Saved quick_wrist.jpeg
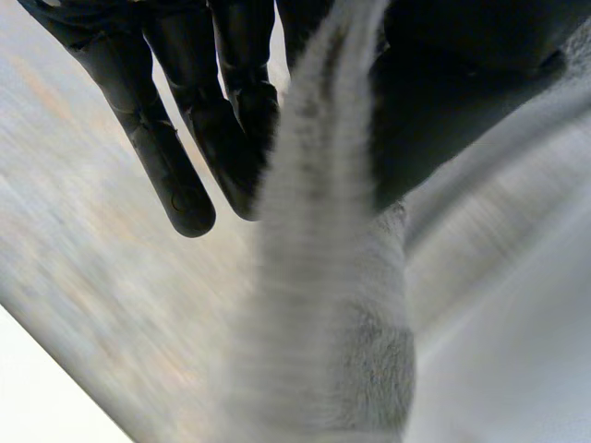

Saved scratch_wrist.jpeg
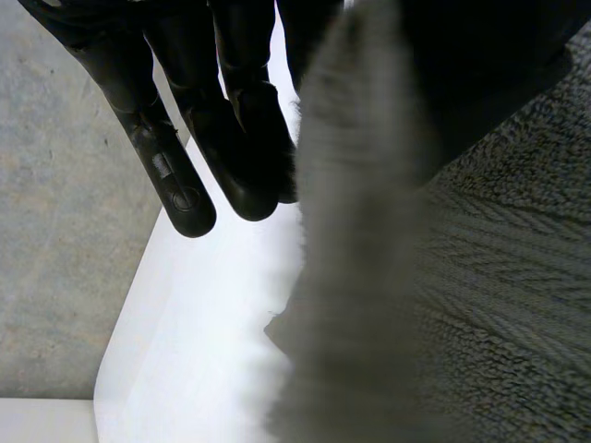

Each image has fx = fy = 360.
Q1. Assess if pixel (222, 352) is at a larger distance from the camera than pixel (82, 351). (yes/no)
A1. no

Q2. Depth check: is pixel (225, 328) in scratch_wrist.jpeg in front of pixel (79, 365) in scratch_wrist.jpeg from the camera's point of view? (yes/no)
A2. yes

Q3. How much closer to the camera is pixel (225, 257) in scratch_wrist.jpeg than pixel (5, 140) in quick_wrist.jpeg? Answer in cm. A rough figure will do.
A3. 16

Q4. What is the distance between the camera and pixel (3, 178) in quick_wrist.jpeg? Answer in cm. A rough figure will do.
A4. 48

